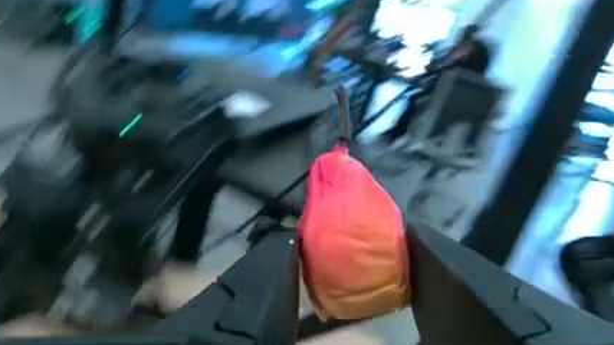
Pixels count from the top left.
depth of the surface at column 63, row 26
440.7 centimetres from the camera.
Depth of the surface at column 181, row 36 minus depth of the surface at column 239, row 331?
Around 88.2 centimetres deeper.
Please identify which of the small red-orange fruit seen at column 350, row 239 and the surface at column 2, row 130 is nearest the camera.
The small red-orange fruit seen at column 350, row 239.
how far apart the small red-orange fruit seen at column 350, row 239 and the surface at column 2, row 130
326.2 centimetres
